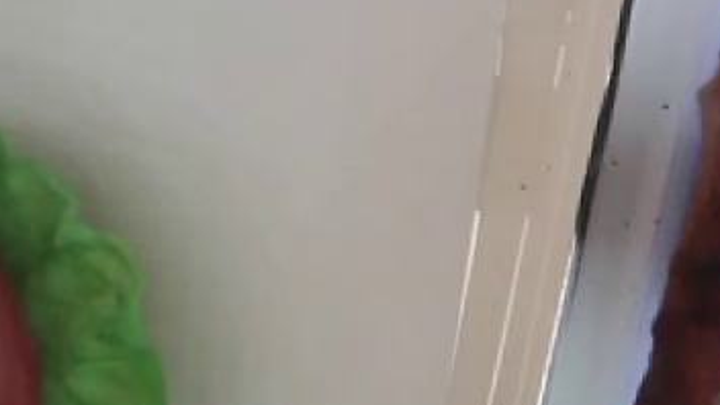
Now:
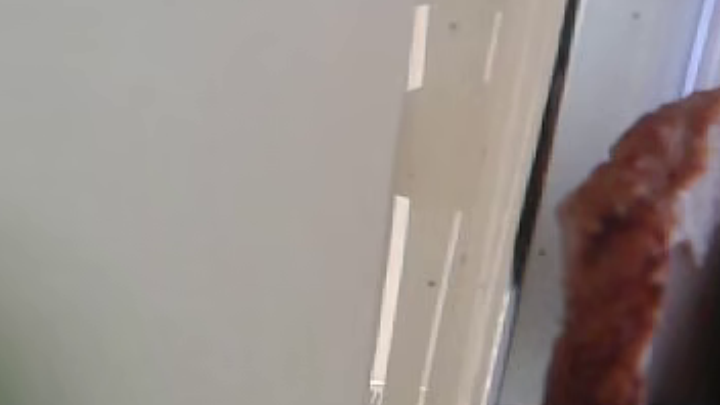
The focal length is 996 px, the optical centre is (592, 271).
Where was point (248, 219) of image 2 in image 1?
[374, 133]
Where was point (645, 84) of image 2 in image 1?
[702, 17]
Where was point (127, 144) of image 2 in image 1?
[280, 69]
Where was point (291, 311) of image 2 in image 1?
[406, 212]
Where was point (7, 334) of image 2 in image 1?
[178, 228]
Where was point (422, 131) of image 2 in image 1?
[516, 58]
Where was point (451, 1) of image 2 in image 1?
out of view
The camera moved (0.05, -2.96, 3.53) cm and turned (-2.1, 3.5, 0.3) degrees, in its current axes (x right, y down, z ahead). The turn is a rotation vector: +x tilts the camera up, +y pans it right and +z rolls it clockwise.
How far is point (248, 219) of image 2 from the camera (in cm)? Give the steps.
Match in image 1: (374, 133)
Lens distortion: small
Without the rotation = (374, 133) rotated by (2.1, -3.5, -0.3) degrees = (307, 94)
Shift in y = 94 - 219 = -125 px
Pixels from centre = 94 - 271 = -177 px
Depth = (focal length · move down - pixels from centre · move ahead) / shift = (996 · (-2.96) - (-177) · 3.53) / (-125) = (-2948.16 - (-624.81)) / (-125) = -2323.35 / (-125) = 18.6 cm
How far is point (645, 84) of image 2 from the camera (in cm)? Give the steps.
Match in image 1: (702, 17)
Lens distortion: small
Without the rotation = (702, 17) rotated by (2.1, -3.5, -0.3) degrees = (640, -21)
Shift in y = -21 - 84 = -105 px
Pixels from centre = -21 - 271 = -292 px
Depth = (focal length · move down - pixels from centre · move ahead) / shift = (996 · (-2.96) - (-292) · 3.53) / (-105) = (-2948.16 - (-1030.76)) / (-105) = -1917.4 / (-105) = 18.3 cm
